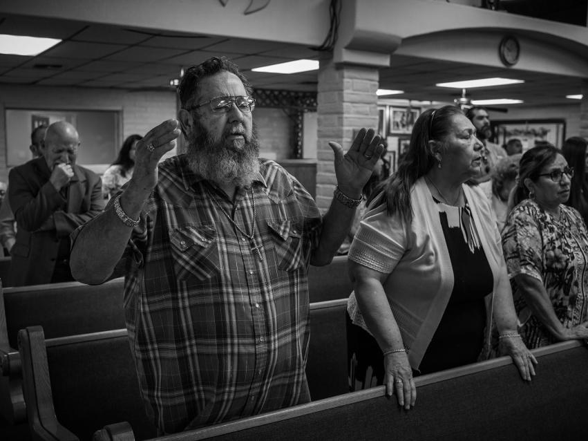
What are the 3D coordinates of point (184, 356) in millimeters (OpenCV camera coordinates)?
(-282, 350, 1636)

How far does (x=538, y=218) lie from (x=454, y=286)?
0.75m

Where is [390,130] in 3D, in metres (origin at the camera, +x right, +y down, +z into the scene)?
(2.13, -1.99, 14.09)

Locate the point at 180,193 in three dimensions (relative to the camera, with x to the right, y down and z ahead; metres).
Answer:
(-0.30, -0.07, 1.69)

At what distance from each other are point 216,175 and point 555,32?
23.1 ft

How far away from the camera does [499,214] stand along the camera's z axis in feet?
15.2

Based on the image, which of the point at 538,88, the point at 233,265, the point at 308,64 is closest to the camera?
the point at 233,265

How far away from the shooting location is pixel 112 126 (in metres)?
10.8

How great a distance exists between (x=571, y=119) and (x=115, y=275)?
1368cm

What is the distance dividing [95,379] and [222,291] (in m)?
1.14

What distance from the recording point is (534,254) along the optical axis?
8.22 feet

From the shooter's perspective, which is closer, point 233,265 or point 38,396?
point 233,265

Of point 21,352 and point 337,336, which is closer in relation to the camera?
point 21,352

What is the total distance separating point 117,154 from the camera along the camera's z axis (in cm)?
1089

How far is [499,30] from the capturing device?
7279 mm

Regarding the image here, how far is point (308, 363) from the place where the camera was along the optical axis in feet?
9.86

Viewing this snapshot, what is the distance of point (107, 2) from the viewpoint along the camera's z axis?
15.9ft

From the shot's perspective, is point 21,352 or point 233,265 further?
point 21,352

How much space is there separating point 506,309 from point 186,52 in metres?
5.27

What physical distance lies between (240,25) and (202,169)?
4.06m

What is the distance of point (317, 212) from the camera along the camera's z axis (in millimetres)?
1900

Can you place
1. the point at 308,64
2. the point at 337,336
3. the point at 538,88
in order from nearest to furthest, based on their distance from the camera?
the point at 337,336
the point at 308,64
the point at 538,88

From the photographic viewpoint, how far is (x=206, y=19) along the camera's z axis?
5.27m
